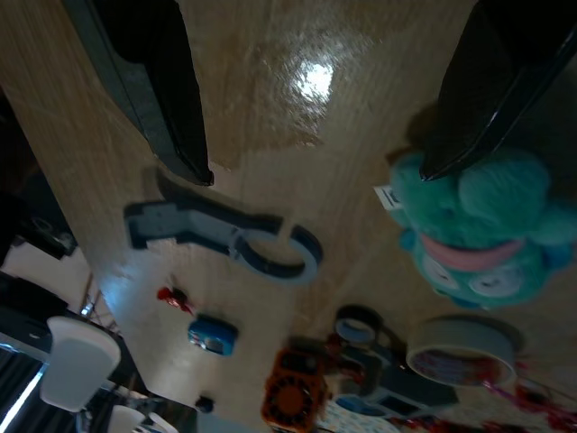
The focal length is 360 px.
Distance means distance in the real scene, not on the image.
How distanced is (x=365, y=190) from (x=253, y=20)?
10.9 centimetres

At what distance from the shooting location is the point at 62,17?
0.177m

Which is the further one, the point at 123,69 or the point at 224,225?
the point at 224,225

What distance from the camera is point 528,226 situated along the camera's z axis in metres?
0.140

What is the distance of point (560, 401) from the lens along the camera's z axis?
1.157 feet

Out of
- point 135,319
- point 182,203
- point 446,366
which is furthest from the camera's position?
point 135,319

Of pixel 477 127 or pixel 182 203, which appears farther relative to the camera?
pixel 182 203

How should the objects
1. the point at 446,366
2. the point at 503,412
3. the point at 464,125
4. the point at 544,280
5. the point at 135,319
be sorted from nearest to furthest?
1. the point at 464,125
2. the point at 544,280
3. the point at 446,366
4. the point at 503,412
5. the point at 135,319

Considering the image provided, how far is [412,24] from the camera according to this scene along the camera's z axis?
0.459 ft

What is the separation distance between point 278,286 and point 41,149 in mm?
219

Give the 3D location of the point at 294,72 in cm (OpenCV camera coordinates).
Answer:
(0.3, -7.0, 16.8)

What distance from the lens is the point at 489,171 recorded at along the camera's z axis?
136 mm

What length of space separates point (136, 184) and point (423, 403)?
325 millimetres

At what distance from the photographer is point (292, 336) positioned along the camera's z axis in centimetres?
41.1

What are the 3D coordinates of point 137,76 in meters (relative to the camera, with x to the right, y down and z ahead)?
(-0.027, -0.026, 0.063)

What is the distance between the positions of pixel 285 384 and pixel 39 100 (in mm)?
351

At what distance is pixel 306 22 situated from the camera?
150 millimetres

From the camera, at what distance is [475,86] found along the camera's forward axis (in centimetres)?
8.1

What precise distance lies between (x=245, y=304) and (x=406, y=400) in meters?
0.185

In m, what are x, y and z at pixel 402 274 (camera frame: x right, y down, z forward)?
(0.085, 0.040, 0.267)

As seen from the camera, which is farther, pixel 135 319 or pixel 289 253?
pixel 135 319

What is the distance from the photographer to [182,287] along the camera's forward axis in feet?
1.292

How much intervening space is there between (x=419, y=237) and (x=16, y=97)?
0.864 feet
